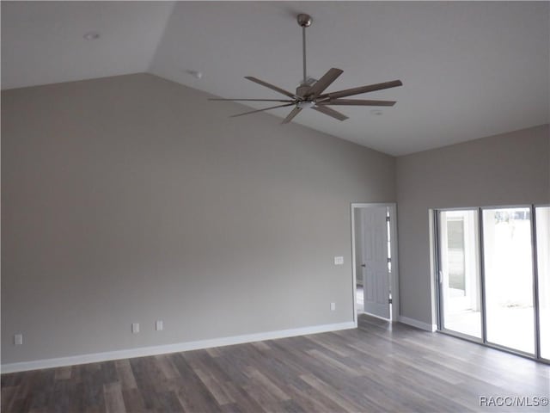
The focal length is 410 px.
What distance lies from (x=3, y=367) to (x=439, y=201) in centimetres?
644

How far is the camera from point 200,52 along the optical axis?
16.1 feet

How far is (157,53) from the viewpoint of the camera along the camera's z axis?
5.18 meters

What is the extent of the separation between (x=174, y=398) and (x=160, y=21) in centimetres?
391

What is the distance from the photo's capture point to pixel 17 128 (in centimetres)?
522

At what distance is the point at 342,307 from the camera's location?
7.01m

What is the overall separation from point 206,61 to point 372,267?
15.9 ft

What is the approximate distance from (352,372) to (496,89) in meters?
3.56

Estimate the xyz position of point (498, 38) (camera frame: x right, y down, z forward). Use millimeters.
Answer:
(1924, -1444, 3547)

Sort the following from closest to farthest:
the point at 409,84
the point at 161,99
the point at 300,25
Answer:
1. the point at 300,25
2. the point at 409,84
3. the point at 161,99

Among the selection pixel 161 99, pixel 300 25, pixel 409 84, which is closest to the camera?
pixel 300 25

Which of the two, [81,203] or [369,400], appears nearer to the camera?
[369,400]

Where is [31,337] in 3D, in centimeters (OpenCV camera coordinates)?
(-305, 164, 516)

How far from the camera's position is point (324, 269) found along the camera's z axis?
6887mm

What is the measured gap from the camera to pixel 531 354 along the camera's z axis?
5.25m

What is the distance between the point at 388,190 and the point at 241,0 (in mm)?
4687

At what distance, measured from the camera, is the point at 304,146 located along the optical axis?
269 inches

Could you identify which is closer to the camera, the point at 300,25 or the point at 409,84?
the point at 300,25

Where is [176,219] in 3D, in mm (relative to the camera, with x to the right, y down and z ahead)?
(-1415, 192, 5934)

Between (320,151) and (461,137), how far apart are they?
2172mm

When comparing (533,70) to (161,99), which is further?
(161,99)

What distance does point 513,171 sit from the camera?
5.37m

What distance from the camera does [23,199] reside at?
5.20 m
